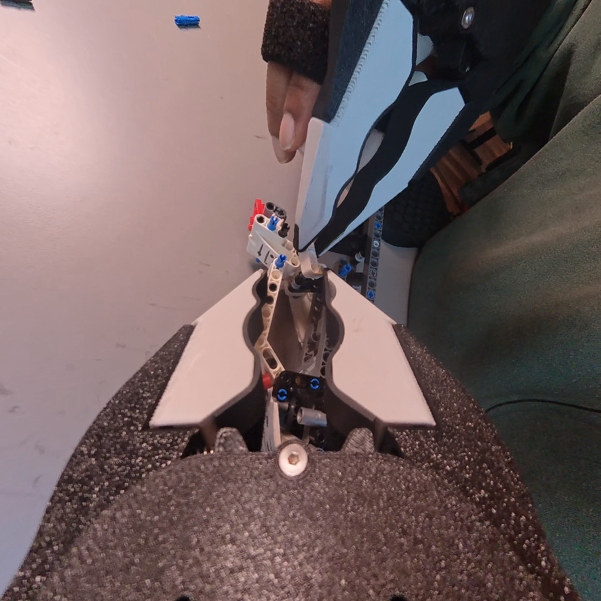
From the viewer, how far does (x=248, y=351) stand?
0.08 metres

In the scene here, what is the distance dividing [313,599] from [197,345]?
0.07m

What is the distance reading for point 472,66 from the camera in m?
0.11

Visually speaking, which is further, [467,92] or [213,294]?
[213,294]

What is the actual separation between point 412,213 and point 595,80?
0.17 metres

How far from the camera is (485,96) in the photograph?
0.12 meters

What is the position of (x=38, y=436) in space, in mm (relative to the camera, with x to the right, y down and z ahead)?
(-122, 63, 117)

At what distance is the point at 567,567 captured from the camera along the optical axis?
15.8 cm

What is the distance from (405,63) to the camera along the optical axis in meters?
0.10

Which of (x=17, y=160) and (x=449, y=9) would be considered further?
(x=17, y=160)

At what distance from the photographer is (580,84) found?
0.23 meters

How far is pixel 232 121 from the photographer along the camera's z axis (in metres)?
0.22

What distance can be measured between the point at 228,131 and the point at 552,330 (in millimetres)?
307

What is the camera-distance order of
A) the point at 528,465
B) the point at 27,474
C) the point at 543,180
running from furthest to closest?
the point at 543,180 > the point at 528,465 > the point at 27,474

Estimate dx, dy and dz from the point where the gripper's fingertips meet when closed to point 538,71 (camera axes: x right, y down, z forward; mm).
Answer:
(244, -221, 106)

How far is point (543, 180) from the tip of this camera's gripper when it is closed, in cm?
24.8

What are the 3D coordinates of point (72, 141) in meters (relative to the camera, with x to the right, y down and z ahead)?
(-0.139, -0.097, 0.154)

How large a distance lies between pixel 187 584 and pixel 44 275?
0.526 feet

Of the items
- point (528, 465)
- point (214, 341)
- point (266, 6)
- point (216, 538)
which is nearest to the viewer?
point (216, 538)

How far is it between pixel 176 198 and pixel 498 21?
0.621 feet

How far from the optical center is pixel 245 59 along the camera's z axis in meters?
0.25

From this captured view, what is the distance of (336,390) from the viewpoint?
2.82 inches

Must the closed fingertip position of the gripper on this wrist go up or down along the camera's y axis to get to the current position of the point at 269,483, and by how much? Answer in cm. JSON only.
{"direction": "down", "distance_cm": 5.0}

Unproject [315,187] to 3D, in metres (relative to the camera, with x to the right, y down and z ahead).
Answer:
(0.007, -0.055, 0.122)

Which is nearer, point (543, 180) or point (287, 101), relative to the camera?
point (287, 101)

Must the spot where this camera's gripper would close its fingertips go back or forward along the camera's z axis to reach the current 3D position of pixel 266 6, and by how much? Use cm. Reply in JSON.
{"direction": "forward", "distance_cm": 13.8}

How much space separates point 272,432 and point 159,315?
0.322 feet
